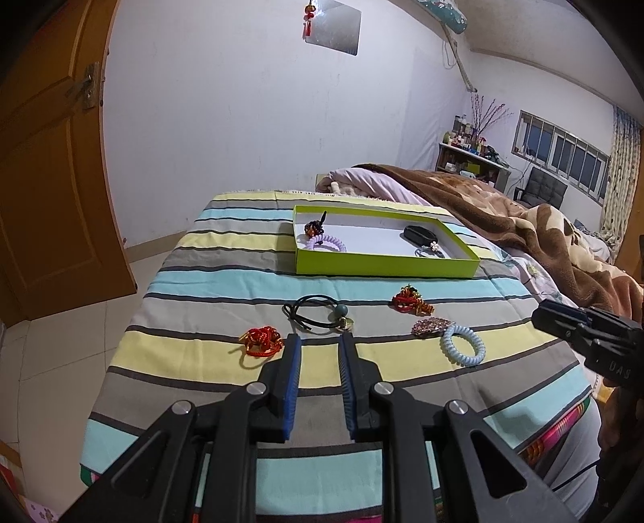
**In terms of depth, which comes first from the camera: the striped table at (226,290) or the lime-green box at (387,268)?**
the striped table

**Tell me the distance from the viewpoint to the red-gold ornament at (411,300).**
approximately 10.4 in

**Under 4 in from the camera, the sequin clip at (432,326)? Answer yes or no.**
no

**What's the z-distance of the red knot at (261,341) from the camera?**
approximately 8.0 in

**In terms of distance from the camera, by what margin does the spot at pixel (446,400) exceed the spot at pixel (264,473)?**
approximately 2.1 in

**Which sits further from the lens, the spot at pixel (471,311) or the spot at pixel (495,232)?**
the spot at pixel (495,232)

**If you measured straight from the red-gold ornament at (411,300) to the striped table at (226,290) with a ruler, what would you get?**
approximately 8.1 in

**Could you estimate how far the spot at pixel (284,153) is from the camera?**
approximately 51.9 in

